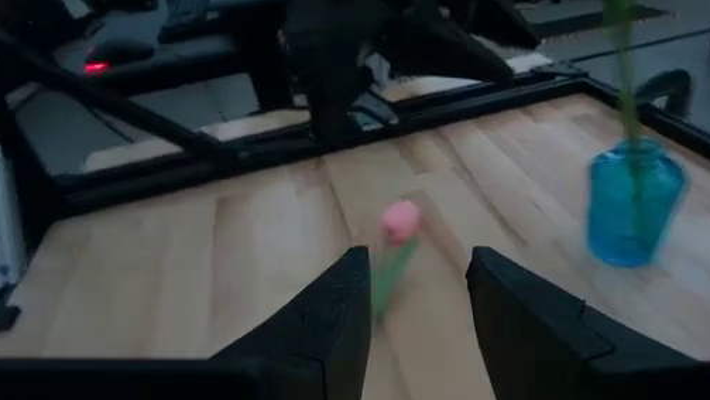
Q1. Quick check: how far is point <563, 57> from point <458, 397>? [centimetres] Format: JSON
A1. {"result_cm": 309.1}

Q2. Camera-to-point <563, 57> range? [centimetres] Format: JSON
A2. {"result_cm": 288.6}

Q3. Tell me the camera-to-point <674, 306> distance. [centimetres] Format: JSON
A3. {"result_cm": 32.3}

